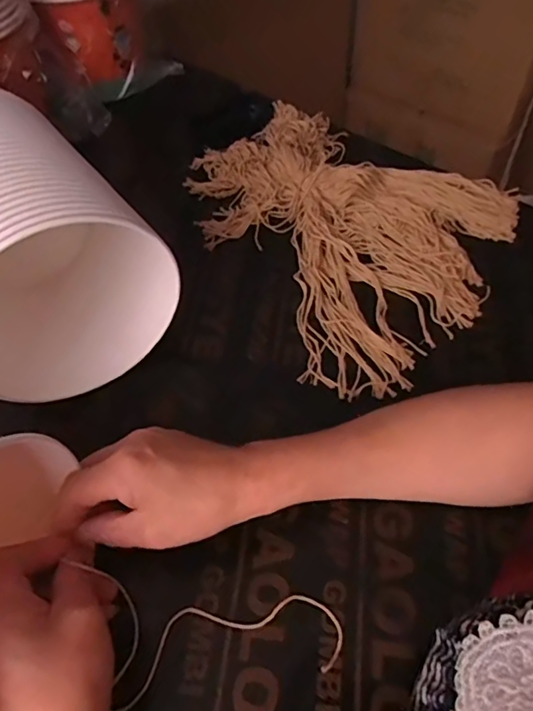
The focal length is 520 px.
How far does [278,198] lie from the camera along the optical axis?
1.826ft

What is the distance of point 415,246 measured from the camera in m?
0.518

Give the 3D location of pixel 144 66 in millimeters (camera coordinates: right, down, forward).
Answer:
(-185, -440, 781)

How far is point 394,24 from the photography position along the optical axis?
1.173 meters

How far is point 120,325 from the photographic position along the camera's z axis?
450 mm

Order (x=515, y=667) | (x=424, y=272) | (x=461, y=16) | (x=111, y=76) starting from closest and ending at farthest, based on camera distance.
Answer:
(x=515, y=667), (x=424, y=272), (x=111, y=76), (x=461, y=16)

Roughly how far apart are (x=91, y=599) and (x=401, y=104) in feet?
4.423

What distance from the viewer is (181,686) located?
0.319m

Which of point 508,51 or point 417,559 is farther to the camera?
point 508,51

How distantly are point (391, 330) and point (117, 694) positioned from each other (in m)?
0.333

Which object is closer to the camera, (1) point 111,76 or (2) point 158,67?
(1) point 111,76

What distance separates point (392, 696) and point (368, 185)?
17.87 inches

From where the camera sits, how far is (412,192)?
0.552m

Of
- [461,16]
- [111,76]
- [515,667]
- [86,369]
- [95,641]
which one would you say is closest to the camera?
[515,667]

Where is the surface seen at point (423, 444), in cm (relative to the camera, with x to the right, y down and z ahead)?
(10.1, 5.6, 32.9)

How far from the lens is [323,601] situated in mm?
345

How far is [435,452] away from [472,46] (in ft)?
3.655

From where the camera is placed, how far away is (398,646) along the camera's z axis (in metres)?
0.328

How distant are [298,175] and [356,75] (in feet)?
3.094

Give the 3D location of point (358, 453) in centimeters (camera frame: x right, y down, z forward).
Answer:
(6.0, 6.2, 33.0)

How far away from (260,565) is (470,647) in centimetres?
14.9

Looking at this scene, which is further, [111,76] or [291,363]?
[111,76]

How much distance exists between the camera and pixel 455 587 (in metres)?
0.343
